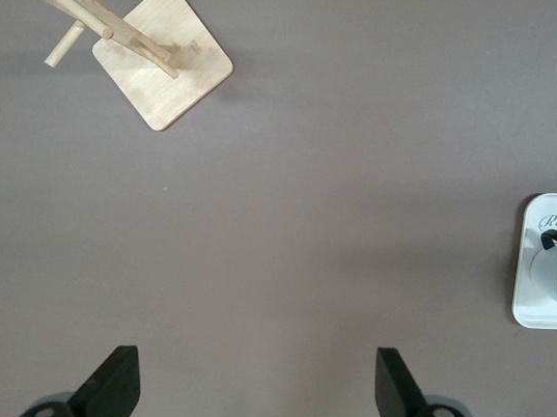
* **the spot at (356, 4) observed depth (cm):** 60
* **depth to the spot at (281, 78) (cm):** 62
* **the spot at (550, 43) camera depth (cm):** 59
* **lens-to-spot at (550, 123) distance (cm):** 60
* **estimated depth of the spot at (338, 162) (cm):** 63
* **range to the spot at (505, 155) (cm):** 62
